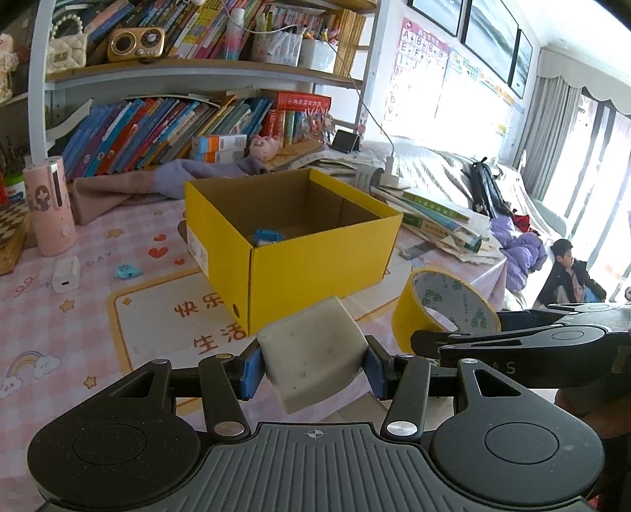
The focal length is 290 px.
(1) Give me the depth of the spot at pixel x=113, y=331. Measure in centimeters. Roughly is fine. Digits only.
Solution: 28
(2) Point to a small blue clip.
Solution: x=128, y=271
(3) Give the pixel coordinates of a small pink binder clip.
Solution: Not in the image.
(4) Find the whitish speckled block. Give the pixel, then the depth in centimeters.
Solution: x=315, y=350, 13 centimetres
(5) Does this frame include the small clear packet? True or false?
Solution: False.
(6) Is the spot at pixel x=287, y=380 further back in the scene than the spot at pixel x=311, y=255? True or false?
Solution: False.
